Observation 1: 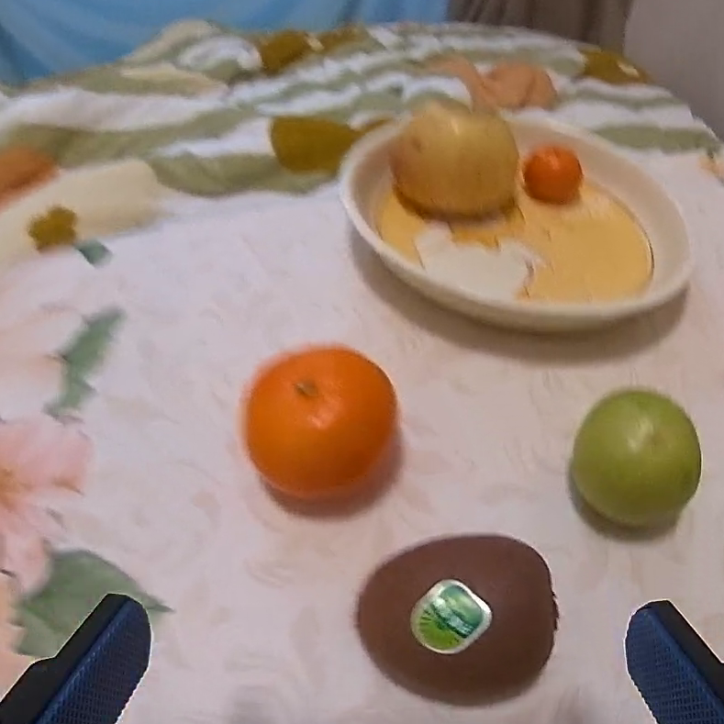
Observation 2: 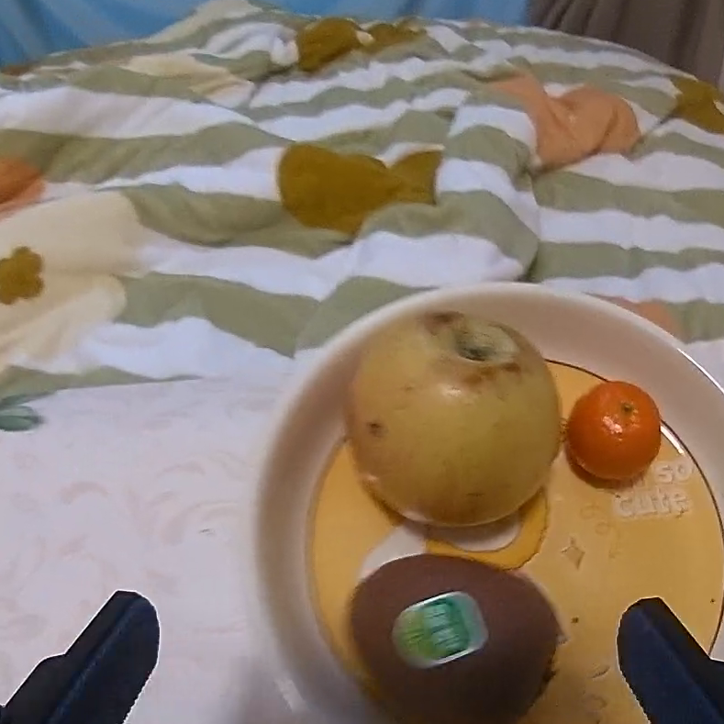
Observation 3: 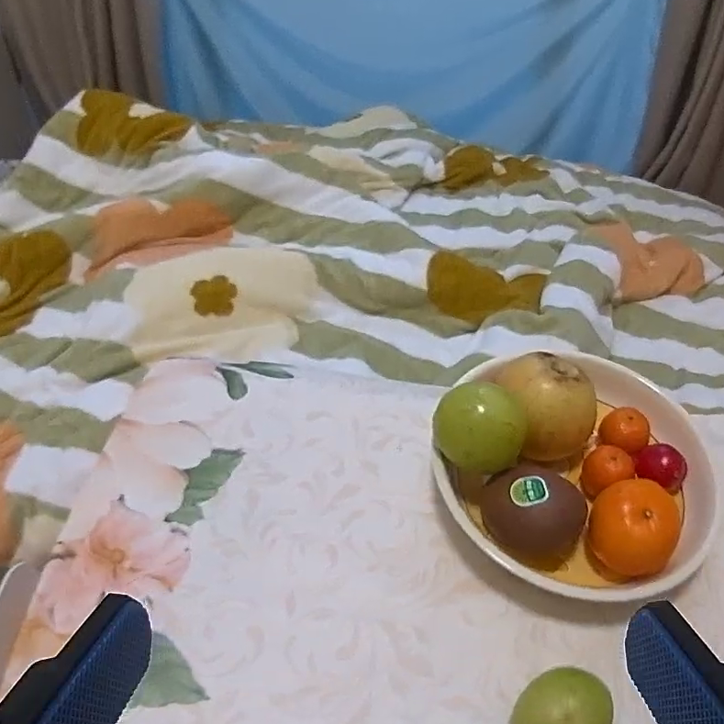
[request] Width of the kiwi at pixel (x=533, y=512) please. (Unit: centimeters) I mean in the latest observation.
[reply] About 6.3 cm.
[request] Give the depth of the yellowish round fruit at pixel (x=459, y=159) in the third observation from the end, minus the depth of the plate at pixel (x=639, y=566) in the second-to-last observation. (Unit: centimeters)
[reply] 7.5 cm.
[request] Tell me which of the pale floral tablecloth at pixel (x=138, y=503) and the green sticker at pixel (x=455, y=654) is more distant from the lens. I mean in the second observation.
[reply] The pale floral tablecloth.
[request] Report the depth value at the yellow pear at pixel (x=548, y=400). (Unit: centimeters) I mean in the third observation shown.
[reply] About 34.2 cm.
